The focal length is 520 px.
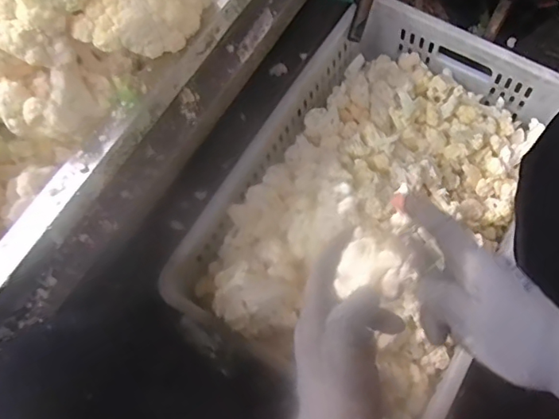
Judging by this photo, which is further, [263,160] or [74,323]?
[263,160]

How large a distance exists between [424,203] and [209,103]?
29.4cm

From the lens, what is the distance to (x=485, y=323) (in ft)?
1.012

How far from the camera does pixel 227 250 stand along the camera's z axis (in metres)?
0.691

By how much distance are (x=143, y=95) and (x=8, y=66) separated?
104mm

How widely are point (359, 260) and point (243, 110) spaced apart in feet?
1.322

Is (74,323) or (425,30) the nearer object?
(74,323)

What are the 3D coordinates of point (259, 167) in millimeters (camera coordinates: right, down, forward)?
(-24, -56, 693)

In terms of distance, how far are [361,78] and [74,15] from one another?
441 millimetres

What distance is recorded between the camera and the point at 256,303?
1.849 feet

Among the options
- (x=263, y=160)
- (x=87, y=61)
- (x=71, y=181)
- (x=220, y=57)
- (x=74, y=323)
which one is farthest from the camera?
(x=263, y=160)

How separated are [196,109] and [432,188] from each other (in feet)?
1.016

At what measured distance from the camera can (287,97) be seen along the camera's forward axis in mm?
718

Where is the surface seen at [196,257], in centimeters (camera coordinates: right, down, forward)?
(-9.9, 5.9, 66.2)

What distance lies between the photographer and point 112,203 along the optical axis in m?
0.528

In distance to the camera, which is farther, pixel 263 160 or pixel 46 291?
pixel 263 160

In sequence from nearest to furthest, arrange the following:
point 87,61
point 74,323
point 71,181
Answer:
point 74,323, point 71,181, point 87,61

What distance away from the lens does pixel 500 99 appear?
742 mm

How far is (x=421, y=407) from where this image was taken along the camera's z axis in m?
0.559

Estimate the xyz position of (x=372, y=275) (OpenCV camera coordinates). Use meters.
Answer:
(0.067, 0.047, 0.366)

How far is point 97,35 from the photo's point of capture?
18.01 inches

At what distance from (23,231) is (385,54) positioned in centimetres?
58.2

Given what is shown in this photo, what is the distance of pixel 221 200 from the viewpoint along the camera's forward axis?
0.666m
